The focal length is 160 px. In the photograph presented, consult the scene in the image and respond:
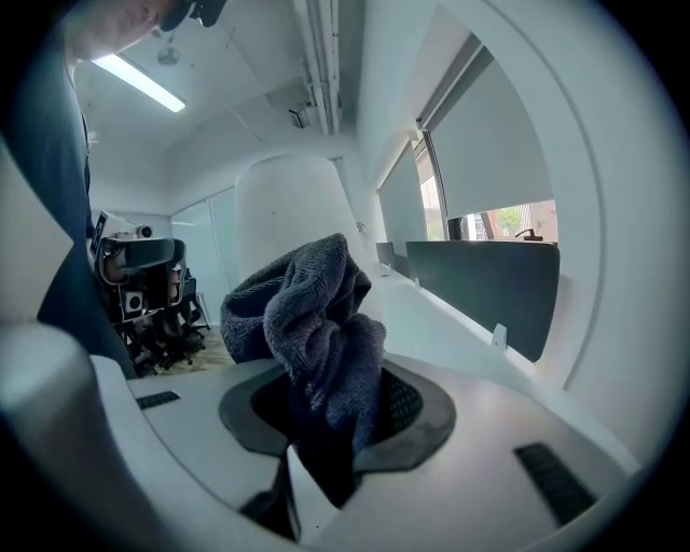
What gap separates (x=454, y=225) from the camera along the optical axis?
89.0 cm

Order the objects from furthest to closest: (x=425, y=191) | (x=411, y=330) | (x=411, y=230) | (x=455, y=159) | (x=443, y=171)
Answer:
(x=411, y=230)
(x=425, y=191)
(x=443, y=171)
(x=455, y=159)
(x=411, y=330)

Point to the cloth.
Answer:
(314, 314)

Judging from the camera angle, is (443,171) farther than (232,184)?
No

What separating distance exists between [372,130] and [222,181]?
8.346 feet

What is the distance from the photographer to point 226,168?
215.4 centimetres

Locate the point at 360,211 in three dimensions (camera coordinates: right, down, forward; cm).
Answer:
(25.5, -91.4, 234.1)

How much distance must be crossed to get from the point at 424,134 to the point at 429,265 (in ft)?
2.85

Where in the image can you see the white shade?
[290,205]

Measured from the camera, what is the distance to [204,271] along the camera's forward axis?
2517 mm

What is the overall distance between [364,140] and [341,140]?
706mm

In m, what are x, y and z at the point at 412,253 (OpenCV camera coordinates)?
(0.388, -0.108, 0.876)

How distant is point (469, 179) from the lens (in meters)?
0.58

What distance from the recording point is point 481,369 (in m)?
0.27

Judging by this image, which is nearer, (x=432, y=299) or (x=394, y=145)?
(x=432, y=299)

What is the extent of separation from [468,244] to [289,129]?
3.03m

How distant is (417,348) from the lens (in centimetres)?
41.6

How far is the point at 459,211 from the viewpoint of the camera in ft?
2.40

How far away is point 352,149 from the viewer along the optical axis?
84.68 inches
